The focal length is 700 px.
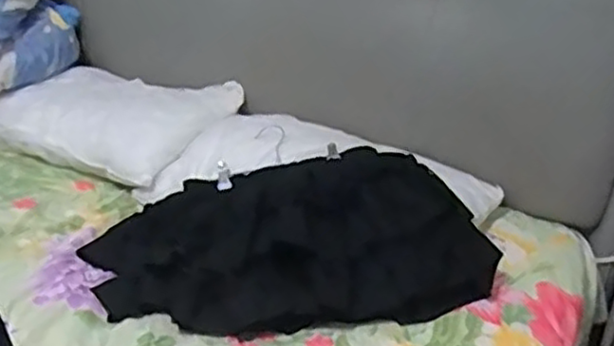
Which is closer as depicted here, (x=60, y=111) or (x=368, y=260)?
(x=368, y=260)

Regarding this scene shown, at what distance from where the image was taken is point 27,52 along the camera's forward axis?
1.309 metres

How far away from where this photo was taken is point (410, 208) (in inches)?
38.09

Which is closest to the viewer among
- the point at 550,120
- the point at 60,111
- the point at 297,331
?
the point at 297,331

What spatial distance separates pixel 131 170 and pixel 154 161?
40mm

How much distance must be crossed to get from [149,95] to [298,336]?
62.0 cm

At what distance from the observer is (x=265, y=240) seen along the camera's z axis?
940 millimetres

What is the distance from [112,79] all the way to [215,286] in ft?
2.076

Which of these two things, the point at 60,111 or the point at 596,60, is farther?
the point at 60,111

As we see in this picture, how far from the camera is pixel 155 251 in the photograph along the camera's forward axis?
95.0 cm

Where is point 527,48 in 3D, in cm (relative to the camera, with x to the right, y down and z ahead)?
(34.9, -19.8, 109.4)

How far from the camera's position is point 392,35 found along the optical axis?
1.204 metres

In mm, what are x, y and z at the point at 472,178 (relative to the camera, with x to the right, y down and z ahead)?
(277, 9, 1162)

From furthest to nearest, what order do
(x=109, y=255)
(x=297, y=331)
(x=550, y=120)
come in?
(x=550, y=120)
(x=109, y=255)
(x=297, y=331)

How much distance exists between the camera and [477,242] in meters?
0.942

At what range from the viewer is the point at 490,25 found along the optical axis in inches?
43.59

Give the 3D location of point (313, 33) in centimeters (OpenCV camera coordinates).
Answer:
(1.2, -25.8, 129.3)

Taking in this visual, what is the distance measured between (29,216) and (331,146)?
1.603 feet

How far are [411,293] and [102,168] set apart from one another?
55.6cm

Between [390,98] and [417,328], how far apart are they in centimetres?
45.8

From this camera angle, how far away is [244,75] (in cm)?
136.0

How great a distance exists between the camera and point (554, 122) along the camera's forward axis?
3.642ft

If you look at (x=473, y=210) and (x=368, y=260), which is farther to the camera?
(x=473, y=210)
